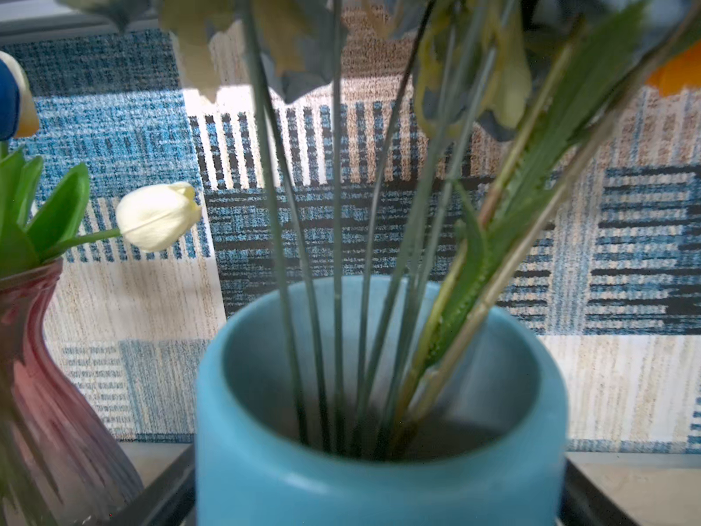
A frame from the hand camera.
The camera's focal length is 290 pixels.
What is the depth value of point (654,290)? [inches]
9.8 inches.
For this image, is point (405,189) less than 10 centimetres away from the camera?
No.
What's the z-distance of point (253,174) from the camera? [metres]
0.277 metres.
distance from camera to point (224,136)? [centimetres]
27.1 centimetres.
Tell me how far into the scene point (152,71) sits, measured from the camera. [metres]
0.262 metres.
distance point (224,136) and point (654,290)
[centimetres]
40.8 centimetres.
